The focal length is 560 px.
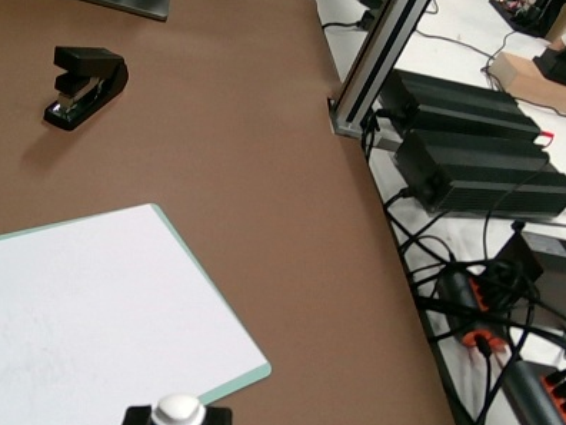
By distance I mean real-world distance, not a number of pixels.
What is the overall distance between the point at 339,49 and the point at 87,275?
2.454 ft

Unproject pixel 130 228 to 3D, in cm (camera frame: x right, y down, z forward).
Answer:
(-15.2, 1.6, 53.9)

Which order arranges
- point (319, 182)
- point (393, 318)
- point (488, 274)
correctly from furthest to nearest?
point (319, 182) → point (488, 274) → point (393, 318)

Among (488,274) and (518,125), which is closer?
(488,274)

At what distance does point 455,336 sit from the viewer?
2.002ft

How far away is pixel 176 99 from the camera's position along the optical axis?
0.746 metres

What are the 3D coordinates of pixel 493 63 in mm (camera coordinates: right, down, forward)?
(449, -318, 1265)

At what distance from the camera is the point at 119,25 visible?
2.761ft

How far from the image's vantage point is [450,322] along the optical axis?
61.5 cm

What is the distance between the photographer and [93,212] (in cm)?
53.8

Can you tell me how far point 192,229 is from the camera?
0.571m

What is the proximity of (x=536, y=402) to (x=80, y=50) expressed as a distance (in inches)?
23.43

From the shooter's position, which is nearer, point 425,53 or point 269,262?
point 269,262

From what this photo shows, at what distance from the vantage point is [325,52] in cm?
103.7

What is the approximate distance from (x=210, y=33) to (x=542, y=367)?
68.8 cm

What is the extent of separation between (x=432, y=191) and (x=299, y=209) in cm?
20.3

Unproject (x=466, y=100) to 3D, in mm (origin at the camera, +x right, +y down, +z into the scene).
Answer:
(294, -179, 944)

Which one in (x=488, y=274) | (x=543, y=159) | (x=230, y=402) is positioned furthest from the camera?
(x=543, y=159)

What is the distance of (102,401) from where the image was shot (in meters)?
0.398

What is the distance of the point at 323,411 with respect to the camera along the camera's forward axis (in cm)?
47.0

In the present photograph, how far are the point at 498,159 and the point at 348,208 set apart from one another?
0.871 feet

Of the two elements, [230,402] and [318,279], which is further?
[318,279]

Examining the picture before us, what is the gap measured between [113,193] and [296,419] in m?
0.293
